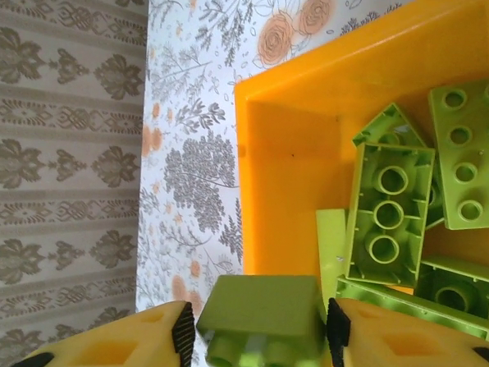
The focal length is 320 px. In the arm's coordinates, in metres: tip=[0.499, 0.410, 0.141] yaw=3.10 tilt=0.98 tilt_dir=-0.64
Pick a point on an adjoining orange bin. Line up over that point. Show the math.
Adjoining orange bin: at (302, 110)
Going straight down, the gripper lands at: (260, 314)
Offset right in the image ~ -0.043 m (measured parallel to the ground, though from here the point appears right of the landing spot)
Offset up in the image ~ 0.083 m
Image right, in the arm's axes = (cos(yaw), sin(yaw)) = (cos(3.10), sin(3.10)) = (-0.999, 0.042)
Image up, in the arm's axes = (-sin(yaw), cos(yaw)) = (-0.042, -0.999)
Move = offset right * image right + offset up * image up = -0.043 * (-0.999, 0.042) + 0.083 * (-0.042, -0.999) = (0.039, -0.085) m
New position = tip + move = (0.499, 0.410) + (0.039, -0.085) = (0.538, 0.325) m
Distance to move = sqrt(0.039**2 + (-0.085)**2) = 0.094 m
Lined up already (within 0.02 m)? 0.094 >= 0.02, so no
